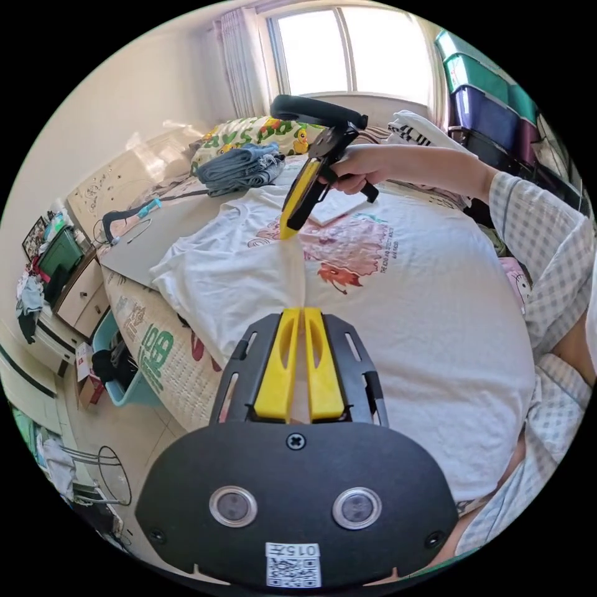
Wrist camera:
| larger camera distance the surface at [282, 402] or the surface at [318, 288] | the surface at [318, 288] |
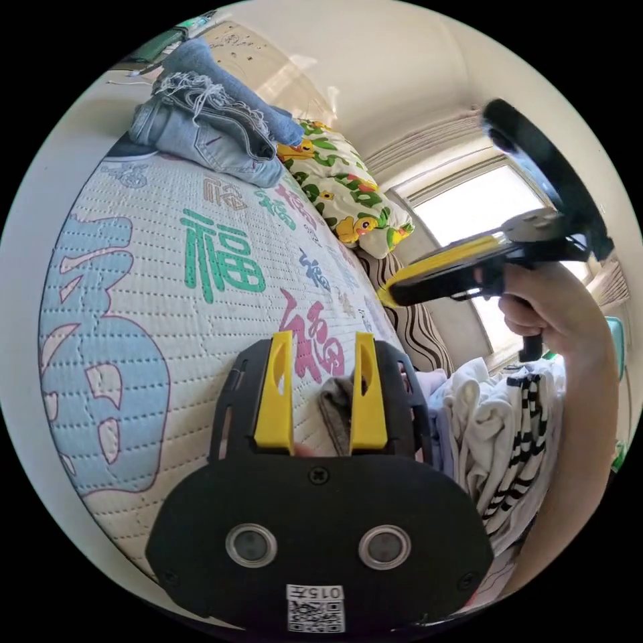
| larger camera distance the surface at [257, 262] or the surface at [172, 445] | the surface at [257, 262] |
